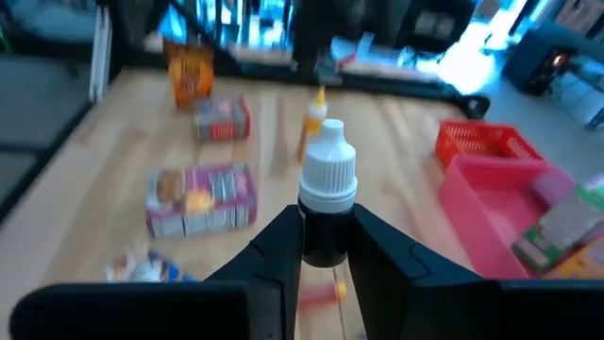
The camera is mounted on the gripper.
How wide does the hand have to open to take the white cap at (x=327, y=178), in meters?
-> 0.014 m
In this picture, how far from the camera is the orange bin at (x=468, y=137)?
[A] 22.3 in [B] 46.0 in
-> A
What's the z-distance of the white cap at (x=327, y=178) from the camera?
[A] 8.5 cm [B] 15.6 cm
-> A
